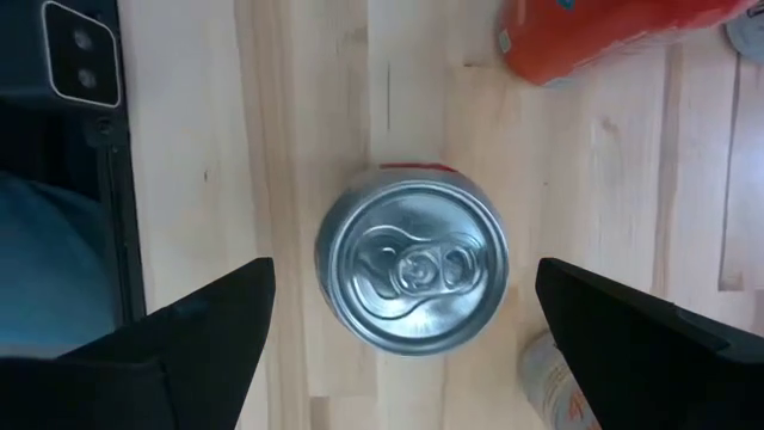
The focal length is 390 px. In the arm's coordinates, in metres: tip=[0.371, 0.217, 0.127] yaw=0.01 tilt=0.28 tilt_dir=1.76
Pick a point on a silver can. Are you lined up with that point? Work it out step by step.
Silver can: pixel (412, 252)
Going straight down, the gripper lands at: (417, 272)
Error right in the image: about -0.002 m
Error up in the image: about 0.006 m
Image right, in the arm's axes = (cos(yaw), sin(yaw)) = (cos(0.01), sin(0.01)) = (1.000, 0.010)
Image up, in the arm's axes = (-sin(yaw), cos(yaw)) = (-0.010, 1.000)
Move = error right * image right + error up * image up = -0.002 * (1.000, 0.010) + 0.006 * (-0.010, 1.000) = (-0.002, 0.006) m
Target = tip + move = (0.371, 0.217) + (-0.002, 0.006) = (0.369, 0.223) m
Distance to move = sqrt((-0.002)^2 + 0.006^2) = 0.006 m
Lined up (within 0.02 m)? 0.006 < 0.02, so yes
